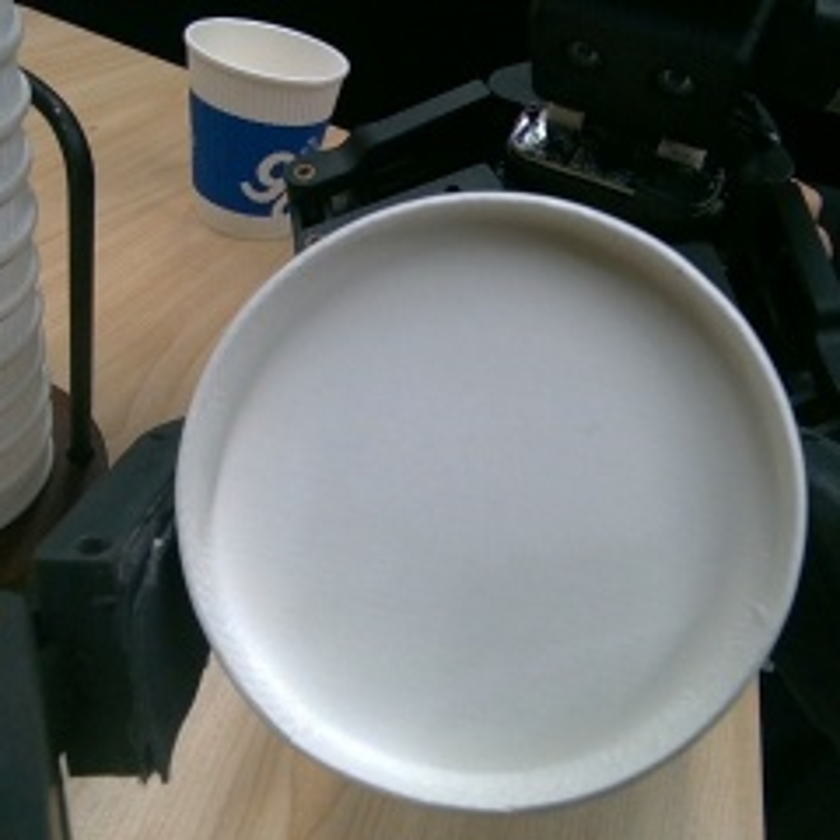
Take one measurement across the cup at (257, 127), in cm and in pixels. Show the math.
Real size ≈ 6.6 cm
Opposite edges: (194, 127), (323, 127)
Apparent size = 323 - 194 = 129 px
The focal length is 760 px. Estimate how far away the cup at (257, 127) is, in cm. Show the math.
Depth = focal length · real size / apparent size = 760 · 6.6 / 129 = 38.9 cm
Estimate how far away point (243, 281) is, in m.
0.38
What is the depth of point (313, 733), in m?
0.07
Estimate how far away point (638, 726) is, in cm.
7.2
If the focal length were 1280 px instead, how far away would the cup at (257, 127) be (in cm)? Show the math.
Depth = focal length · real size / apparent size = 1280 · 6.6 / 129 = 65.5 cm
